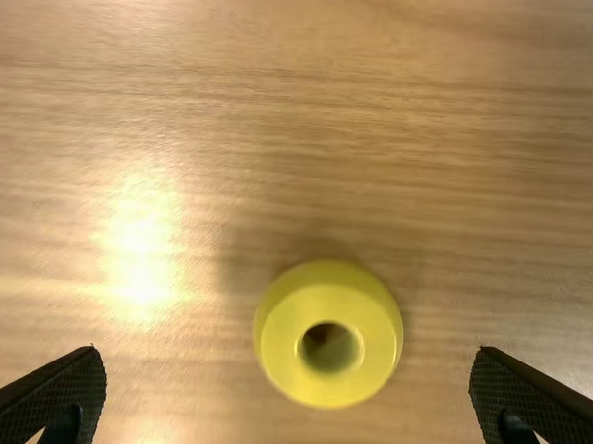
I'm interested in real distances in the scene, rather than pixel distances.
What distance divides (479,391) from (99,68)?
14.5cm

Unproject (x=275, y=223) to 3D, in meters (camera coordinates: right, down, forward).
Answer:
(-0.007, 0.001, 0.131)

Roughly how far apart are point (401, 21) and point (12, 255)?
0.158m

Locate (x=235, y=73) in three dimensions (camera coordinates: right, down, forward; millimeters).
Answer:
(-19, -48, 122)

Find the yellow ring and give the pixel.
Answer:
(328, 387)

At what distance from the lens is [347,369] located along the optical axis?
0.119 meters

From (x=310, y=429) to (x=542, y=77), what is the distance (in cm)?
14.7

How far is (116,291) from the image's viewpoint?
0.457 feet

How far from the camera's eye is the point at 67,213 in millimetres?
134

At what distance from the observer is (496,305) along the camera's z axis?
13.4 cm

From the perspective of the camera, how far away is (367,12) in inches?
4.59

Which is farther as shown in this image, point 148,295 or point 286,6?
point 148,295

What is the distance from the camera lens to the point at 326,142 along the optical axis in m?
0.125

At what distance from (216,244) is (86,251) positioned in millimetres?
49

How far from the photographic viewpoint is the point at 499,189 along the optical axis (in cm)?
12.6

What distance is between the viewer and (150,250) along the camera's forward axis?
13.6cm

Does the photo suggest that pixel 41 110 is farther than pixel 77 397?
Yes
